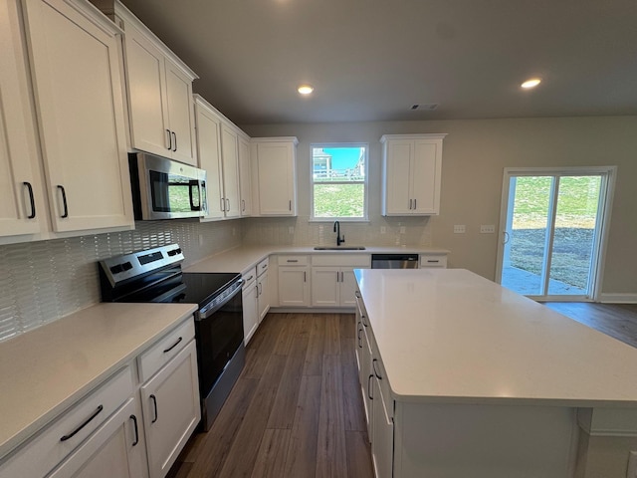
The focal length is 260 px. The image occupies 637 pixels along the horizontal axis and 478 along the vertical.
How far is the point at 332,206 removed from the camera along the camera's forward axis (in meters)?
4.13

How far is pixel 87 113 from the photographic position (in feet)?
4.00

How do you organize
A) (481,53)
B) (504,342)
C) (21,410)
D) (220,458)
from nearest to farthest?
(21,410) → (504,342) → (220,458) → (481,53)

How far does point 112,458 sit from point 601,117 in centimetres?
620

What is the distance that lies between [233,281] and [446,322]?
157cm

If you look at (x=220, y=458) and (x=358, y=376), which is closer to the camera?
(x=220, y=458)

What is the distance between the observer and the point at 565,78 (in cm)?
262

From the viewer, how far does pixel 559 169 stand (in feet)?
12.6

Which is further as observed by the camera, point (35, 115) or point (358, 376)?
point (358, 376)

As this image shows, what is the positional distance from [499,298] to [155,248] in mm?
2478

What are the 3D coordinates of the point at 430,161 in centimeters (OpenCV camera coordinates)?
(157, -108, 361)

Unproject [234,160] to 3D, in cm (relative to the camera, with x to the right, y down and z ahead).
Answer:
(-102, -95, 314)

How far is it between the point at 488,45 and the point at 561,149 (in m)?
2.88

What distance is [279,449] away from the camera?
5.28 ft

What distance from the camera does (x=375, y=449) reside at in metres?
1.33

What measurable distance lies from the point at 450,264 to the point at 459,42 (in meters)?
3.03

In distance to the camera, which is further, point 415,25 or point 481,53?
point 481,53

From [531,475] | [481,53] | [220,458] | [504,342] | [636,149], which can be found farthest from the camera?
[636,149]

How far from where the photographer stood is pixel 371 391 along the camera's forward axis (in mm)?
1407

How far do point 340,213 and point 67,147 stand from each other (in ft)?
10.9

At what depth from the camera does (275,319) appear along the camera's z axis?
11.6ft

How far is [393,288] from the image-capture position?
185 cm

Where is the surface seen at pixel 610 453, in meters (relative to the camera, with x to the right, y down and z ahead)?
(0.92, 0.68, 0.82)
